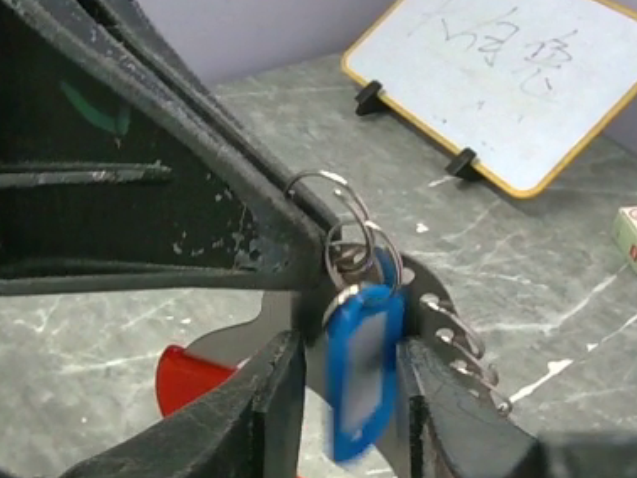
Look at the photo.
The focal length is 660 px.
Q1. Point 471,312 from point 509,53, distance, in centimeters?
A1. 29.4 centimeters

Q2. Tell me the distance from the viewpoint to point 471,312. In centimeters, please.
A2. 51.5 centimeters

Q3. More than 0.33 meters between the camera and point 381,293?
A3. no

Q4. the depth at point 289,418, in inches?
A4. 4.1 inches

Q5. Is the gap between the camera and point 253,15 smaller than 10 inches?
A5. no

